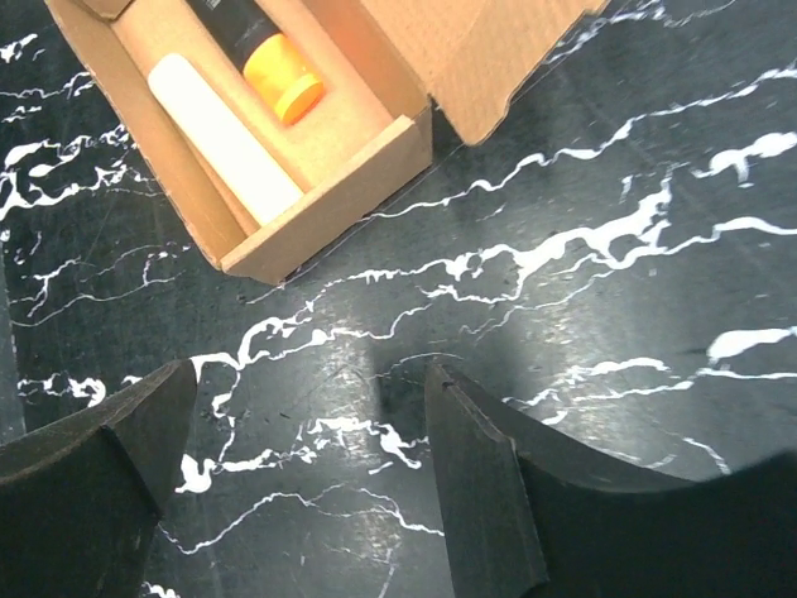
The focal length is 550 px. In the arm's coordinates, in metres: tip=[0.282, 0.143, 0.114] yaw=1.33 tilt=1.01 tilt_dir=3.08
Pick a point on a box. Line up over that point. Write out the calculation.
Box: pixel (398, 51)
Going straight down, the gripper lands at: (372, 372)
Error right in the picture ≈ 0.022 m
Error up in the picture ≈ 0.115 m
Picture right, in the arm's axes = (cos(yaw), sin(yaw)) = (cos(1.33), sin(1.33)) = (0.238, 0.971)
Picture up, in the arm's axes = (-sin(yaw), cos(yaw)) = (-0.971, 0.238)
Move = error right * picture right + error up * picture up = 0.022 * (0.238, 0.971) + 0.115 * (-0.971, 0.238) = (-0.106, 0.049) m
Target = tip + move = (0.282, 0.143) + (-0.106, 0.049) = (0.176, 0.192) m
Length of the move = sqrt((-0.106)^2 + 0.049^2) = 0.117 m
Lined up already (within 0.02 m)? 0.117 >= 0.02, so no
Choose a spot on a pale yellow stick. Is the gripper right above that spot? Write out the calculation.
Pale yellow stick: pixel (257, 180)
Going straight down, the gripper lands at: (372, 372)
Error right in the picture ≈ -0.048 m
Error up in the picture ≈ 0.086 m
Picture right, in the arm's axes = (cos(yaw), sin(yaw)) = (cos(1.33), sin(1.33)) = (0.238, 0.971)
Picture up, in the arm's axes = (-sin(yaw), cos(yaw)) = (-0.971, 0.238)
Move = error right * picture right + error up * picture up = -0.048 * (0.238, 0.971) + 0.086 * (-0.971, 0.238) = (-0.095, -0.026) m
Target = tip + move = (0.282, 0.143) + (-0.095, -0.026) = (0.187, 0.117) m
Length of the move = sqrt((-0.095)^2 + (-0.026)^2) = 0.098 m
Lined up (within 0.02 m)? 0.098 >= 0.02, so no
